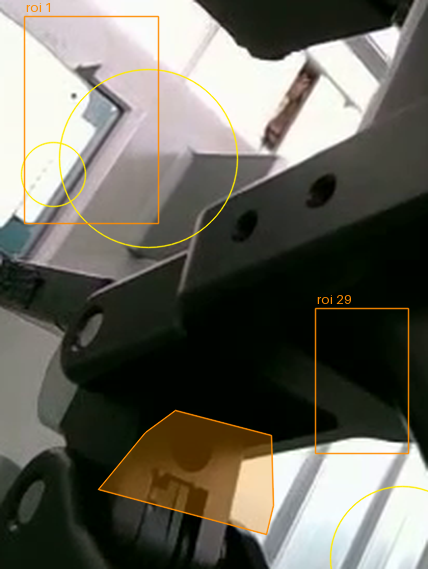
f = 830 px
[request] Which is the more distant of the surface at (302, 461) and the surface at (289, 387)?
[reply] the surface at (302, 461)
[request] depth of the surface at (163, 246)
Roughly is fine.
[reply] 22cm
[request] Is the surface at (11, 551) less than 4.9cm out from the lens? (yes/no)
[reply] no
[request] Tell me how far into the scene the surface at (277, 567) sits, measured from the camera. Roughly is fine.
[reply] 28cm
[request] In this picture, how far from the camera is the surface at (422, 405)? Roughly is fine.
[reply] 7cm
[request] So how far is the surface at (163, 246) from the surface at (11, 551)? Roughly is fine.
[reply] 12cm
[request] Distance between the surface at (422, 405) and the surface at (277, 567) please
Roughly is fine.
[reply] 22cm
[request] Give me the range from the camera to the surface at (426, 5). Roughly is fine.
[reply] 9cm
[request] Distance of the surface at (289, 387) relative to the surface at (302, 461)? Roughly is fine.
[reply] 17cm
